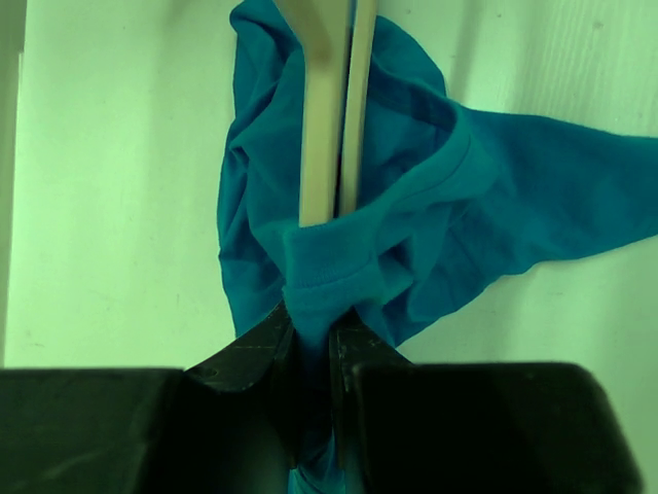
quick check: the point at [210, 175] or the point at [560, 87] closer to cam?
point at [560, 87]
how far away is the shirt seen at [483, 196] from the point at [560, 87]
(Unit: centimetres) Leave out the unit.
8.8
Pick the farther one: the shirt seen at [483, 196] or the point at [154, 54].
point at [154, 54]
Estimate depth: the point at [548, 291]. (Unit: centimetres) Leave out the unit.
26.2
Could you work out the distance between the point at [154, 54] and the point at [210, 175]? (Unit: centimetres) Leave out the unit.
14.0
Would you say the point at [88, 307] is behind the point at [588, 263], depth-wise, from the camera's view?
Yes
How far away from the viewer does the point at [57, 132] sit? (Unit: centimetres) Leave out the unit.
45.0
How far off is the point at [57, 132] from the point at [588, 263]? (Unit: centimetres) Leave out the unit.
53.3
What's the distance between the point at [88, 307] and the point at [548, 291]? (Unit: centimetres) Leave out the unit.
44.7
